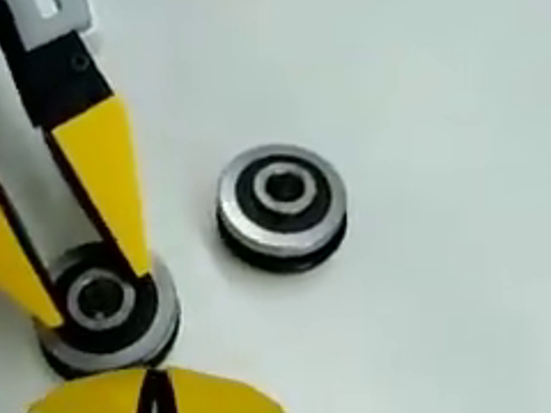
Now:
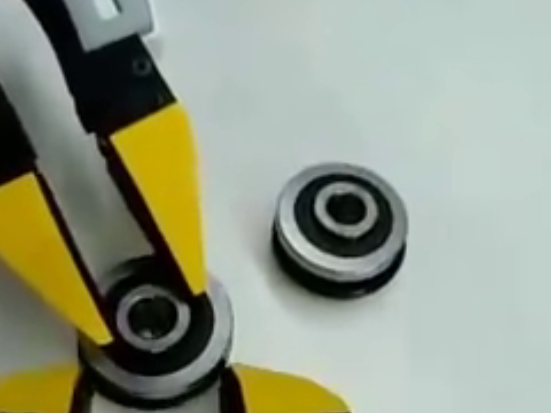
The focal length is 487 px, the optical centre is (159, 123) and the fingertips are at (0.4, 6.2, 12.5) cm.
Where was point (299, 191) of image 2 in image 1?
[240, 172]
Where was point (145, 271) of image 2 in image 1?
[92, 257]
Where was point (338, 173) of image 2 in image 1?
[277, 154]
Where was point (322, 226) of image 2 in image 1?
[262, 204]
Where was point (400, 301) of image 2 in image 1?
[340, 275]
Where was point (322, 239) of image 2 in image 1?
[262, 217]
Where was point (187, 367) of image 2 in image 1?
[135, 344]
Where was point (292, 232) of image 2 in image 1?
[233, 211]
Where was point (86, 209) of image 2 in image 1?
[36, 201]
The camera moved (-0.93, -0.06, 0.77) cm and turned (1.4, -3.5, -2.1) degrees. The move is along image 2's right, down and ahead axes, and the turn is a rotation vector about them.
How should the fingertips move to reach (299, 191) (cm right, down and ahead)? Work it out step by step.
Match in image 1: (240, 172)
Lens distortion: too large to triangulate
Estimated depth ~ 14.7 cm
Right of the camera ~ 4.4 cm
Down from the camera ~ 2.1 cm
From the fingertips = (right, down, depth) - fingertips = (4.4, 2.1, 14.7) - (0.4, 6.2, 12.5) = (4.0, -4.1, 2.2) cm
If I closed now, would that point be between the fingertips? no
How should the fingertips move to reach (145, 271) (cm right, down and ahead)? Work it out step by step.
Match in image 1: (92, 257)
Lens distortion: too large to triangulate
Estimated depth ~ 13.2 cm
Right of the camera ~ -0.4 cm
Down from the camera ~ 4.2 cm
From the fingertips = (right, down, depth) - fingertips = (-0.4, 4.2, 13.2) - (0.4, 6.2, 12.5) = (-0.8, -2.0, 0.7) cm
If I closed now, would that point be between the fingertips? no
